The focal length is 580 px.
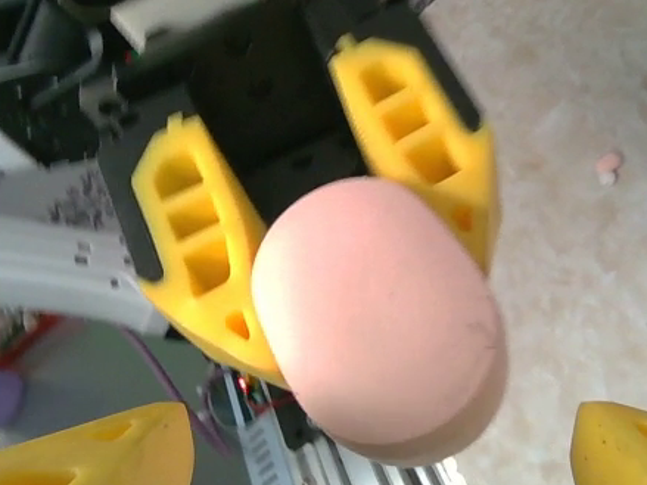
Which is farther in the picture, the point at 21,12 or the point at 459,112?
the point at 21,12

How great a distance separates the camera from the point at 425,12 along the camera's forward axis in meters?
0.646

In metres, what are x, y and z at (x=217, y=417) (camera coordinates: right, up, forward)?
(-0.100, -0.167, 0.573)

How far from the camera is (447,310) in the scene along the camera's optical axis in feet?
0.314

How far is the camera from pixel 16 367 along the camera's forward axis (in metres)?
0.829

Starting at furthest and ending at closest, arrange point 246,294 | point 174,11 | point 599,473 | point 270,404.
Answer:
point 270,404 → point 174,11 → point 246,294 → point 599,473

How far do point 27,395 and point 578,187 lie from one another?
71.3 cm

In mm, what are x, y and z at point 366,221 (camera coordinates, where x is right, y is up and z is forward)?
(8, 4, 110)

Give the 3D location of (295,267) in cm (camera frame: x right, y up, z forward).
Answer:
(-0.5, -0.5, 10.9)

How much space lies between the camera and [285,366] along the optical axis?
4.16 inches

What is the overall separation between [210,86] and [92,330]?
673 mm

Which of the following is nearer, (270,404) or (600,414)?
(600,414)

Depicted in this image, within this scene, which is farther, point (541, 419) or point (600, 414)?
point (541, 419)

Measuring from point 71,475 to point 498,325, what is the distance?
6.6 centimetres

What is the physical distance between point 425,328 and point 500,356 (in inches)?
0.57

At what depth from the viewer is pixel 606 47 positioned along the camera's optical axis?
0.478 meters

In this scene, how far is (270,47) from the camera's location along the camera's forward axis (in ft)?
0.506

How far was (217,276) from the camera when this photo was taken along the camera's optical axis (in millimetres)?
131

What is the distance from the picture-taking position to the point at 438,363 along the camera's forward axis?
93mm

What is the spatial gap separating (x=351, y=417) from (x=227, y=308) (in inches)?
1.49

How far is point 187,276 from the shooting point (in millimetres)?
126

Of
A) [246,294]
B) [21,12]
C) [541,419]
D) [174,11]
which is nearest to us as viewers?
[246,294]

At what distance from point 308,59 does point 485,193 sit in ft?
0.226
